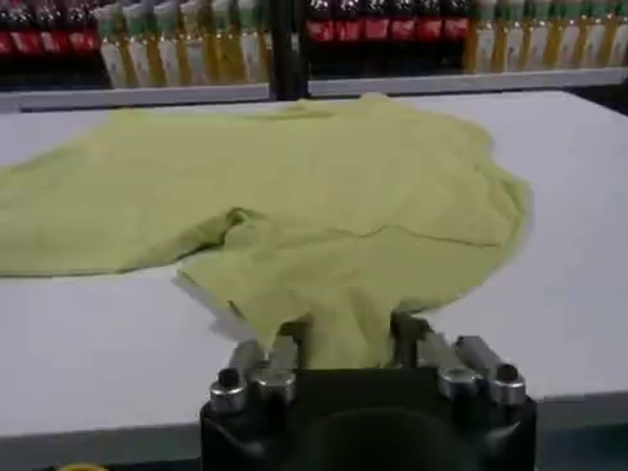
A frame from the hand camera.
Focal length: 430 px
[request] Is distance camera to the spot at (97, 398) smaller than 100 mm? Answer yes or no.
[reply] No.
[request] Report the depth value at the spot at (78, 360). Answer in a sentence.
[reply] Looking through the camera, the spot at (78, 360) is about 207 mm away.
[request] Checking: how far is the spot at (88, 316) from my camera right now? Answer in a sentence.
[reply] The estimated depth of the spot at (88, 316) from the camera is 233 mm.
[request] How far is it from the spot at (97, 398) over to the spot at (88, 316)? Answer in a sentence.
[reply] A string stretched from the spot at (97, 398) to the spot at (88, 316) would measure 58 mm.
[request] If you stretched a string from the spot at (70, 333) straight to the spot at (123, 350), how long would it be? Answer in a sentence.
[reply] Going straight from the spot at (70, 333) to the spot at (123, 350) covers 34 mm.
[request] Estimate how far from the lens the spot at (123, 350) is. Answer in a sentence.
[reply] The spot at (123, 350) sits 211 mm from the camera.
